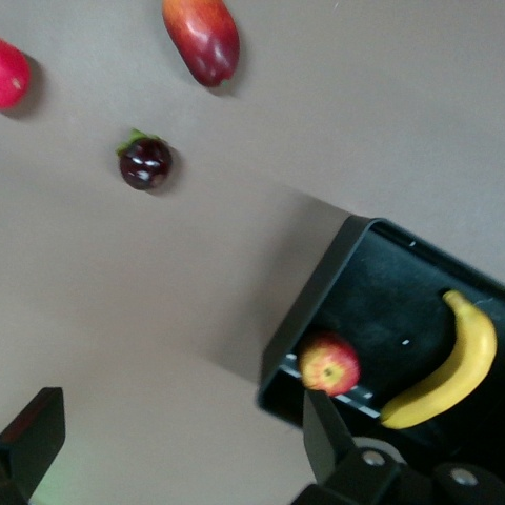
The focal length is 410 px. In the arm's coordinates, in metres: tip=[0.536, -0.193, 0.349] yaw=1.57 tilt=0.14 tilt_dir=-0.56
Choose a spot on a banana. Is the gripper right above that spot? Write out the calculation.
Banana: at (433, 395)
Where the gripper would land: (221, 248)
Gap right in the picture ≈ 0.256 m
Gap up in the picture ≈ -0.176 m
Picture right, in the arm's axes = (cos(yaw), sin(yaw)) = (cos(1.57), sin(1.57)) = (0.001, 1.000)
Picture up, in the arm's axes = (-sin(yaw), cos(yaw)) = (-1.000, 0.001)
Move = gap right × picture right + gap up × picture up = 0.256 × (0.001, 1.000) + (-0.176) × (-1.000, 0.001) = (0.176, 0.256) m
New position = tip + move = (0.536, -0.193) + (0.176, 0.256) = (0.712, 0.063) m
Length of the move = √(0.176² + 0.256²) = 0.311 m
Lined up (within 0.02 m)? 0.311 ≥ 0.02, so no
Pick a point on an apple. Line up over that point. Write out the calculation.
Apple: at (328, 365)
Where the gripper would land: (221, 248)
Gap right in the picture ≈ 0.123 m
Gap up in the picture ≈ -0.125 m
Picture right, in the arm's axes = (cos(yaw), sin(yaw)) = (cos(1.57), sin(1.57)) = (0.001, 1.000)
Picture up, in the arm's axes = (-sin(yaw), cos(yaw)) = (-1.000, 0.001)
Move = gap right × picture right + gap up × picture up = 0.123 × (0.001, 1.000) + (-0.125) × (-1.000, 0.001) = (0.125, 0.123) m
New position = tip + move = (0.536, -0.193) + (0.125, 0.123) = (0.661, -0.070) m
Length of the move = √(0.125² + 0.123²) = 0.175 m
Already lined up (within 0.02 m)? 0.175 ≥ 0.02, so no
